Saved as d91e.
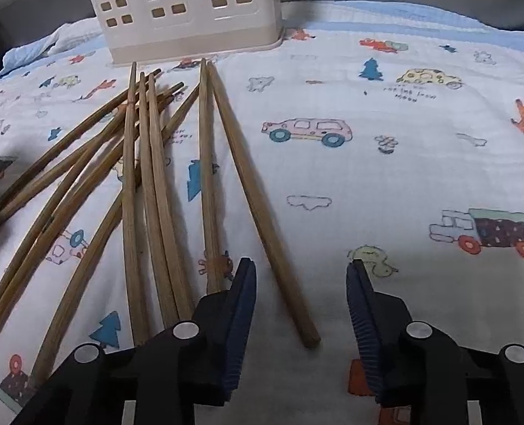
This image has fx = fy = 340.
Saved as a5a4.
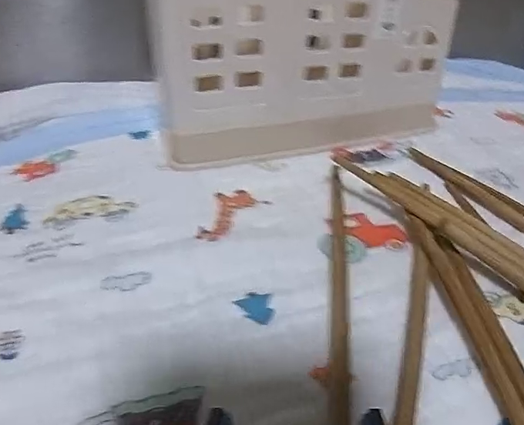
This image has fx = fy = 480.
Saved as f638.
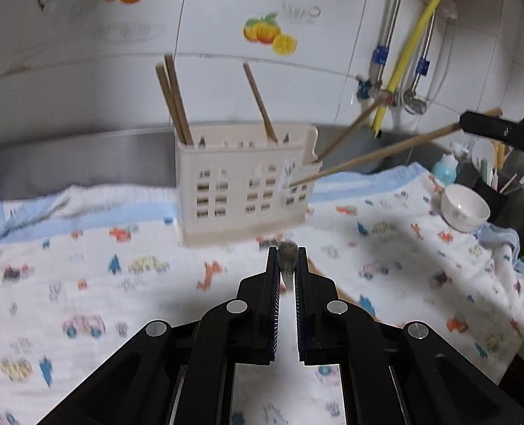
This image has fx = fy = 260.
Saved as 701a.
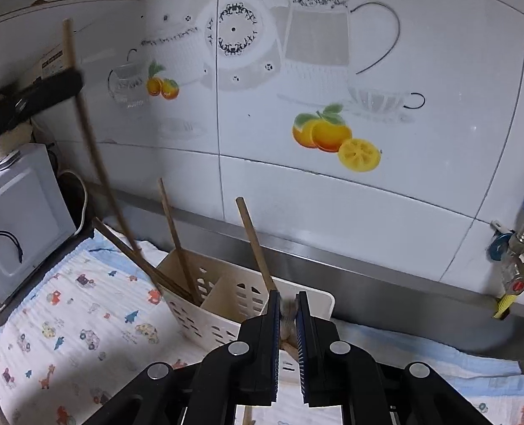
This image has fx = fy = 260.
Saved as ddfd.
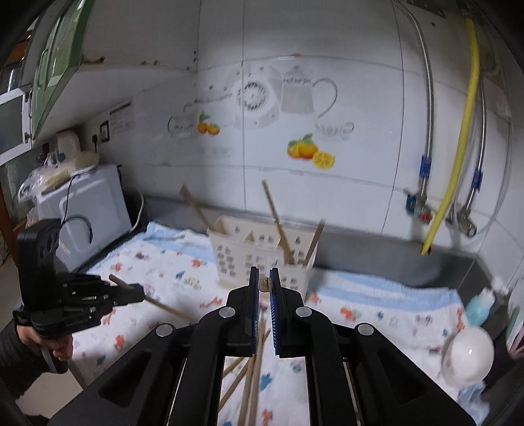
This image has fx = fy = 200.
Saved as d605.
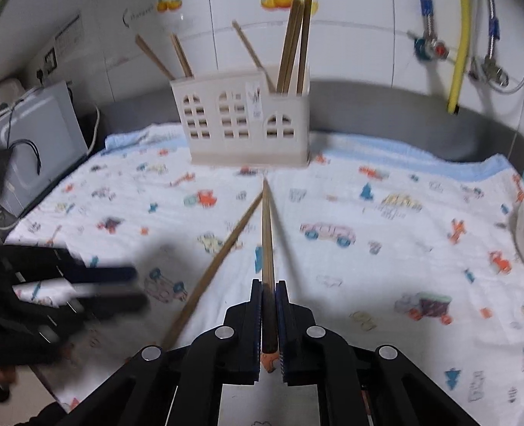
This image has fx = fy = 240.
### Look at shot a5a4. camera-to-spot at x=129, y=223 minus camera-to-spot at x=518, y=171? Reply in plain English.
Around -5.1 centimeters, I think.

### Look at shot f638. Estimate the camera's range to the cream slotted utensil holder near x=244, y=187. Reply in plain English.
Roughly 30.8 centimeters from the viewpoint.

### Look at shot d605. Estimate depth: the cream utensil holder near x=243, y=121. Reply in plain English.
Looks like 30.1 centimeters.

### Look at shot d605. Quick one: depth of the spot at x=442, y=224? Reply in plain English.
Somewhere near 21.8 centimeters.

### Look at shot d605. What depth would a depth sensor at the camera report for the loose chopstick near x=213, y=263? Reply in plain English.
It's roughly 21.1 centimeters from the lens.

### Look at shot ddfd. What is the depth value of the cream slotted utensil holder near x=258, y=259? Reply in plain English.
Around 33.6 centimeters.

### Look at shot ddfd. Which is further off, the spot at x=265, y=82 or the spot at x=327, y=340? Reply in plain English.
I think the spot at x=265, y=82.

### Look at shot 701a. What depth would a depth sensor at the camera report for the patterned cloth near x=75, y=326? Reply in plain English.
It's roughly 33.9 centimeters from the lens.

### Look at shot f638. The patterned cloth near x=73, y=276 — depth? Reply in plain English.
25.4 centimeters.

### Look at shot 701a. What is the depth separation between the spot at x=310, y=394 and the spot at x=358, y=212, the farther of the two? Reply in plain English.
23.2 centimeters more distance.

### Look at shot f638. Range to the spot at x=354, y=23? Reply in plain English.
37.8 centimeters, roughly.

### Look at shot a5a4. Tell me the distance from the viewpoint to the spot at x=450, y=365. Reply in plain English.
Roughly 16.8 centimeters.

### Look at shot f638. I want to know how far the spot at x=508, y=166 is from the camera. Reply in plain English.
It's about 53.0 centimeters away.

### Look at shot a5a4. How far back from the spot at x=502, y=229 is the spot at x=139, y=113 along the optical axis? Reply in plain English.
Roughly 10.1 centimeters.

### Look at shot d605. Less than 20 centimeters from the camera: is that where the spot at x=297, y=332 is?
Yes.

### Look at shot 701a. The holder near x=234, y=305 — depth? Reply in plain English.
Depth: 31.8 centimeters.

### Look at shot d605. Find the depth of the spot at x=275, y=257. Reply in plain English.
Close to 21.2 centimeters.

